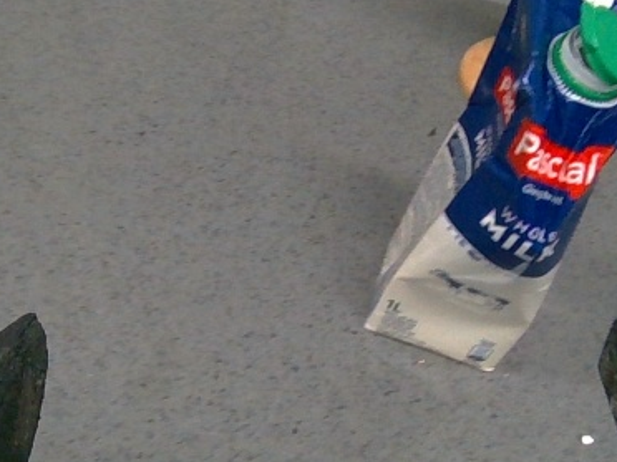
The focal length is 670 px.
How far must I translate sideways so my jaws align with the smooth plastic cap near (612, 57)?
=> Looks like 11.5 centimeters to the right.
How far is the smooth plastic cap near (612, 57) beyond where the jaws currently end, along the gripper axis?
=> Around 15.0 centimeters forward.
